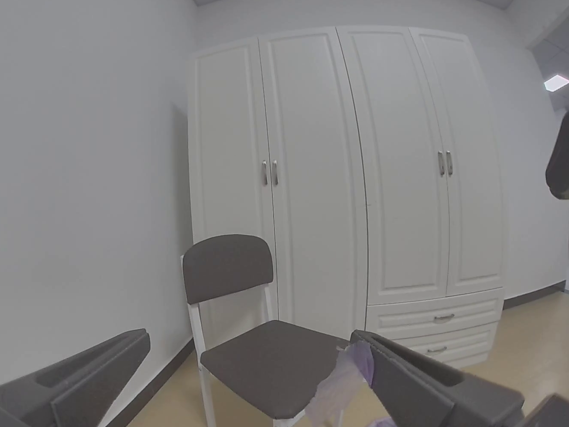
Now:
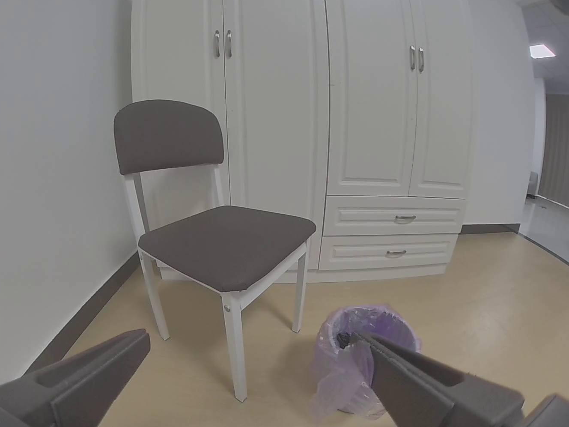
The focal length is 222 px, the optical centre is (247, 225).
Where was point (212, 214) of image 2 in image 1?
[262, 332]
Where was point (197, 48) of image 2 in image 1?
[247, 176]
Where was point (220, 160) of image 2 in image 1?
[270, 280]
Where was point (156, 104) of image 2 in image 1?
[216, 242]
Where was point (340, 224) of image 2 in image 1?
[381, 330]
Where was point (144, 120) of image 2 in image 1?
[207, 258]
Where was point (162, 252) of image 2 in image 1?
[221, 375]
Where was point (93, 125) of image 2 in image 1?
[156, 236]
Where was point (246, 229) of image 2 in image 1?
[294, 354]
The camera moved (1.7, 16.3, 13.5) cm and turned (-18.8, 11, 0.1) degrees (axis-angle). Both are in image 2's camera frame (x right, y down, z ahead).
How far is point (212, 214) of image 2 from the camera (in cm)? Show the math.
Match in image 1: (262, 332)
Lens distortion: too large to triangulate
Depth by eye ≈ 71.8 cm
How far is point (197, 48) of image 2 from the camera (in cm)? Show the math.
Match in image 1: (247, 176)
Lens distortion: too large to triangulate
Depth by eye ≈ 70.6 cm
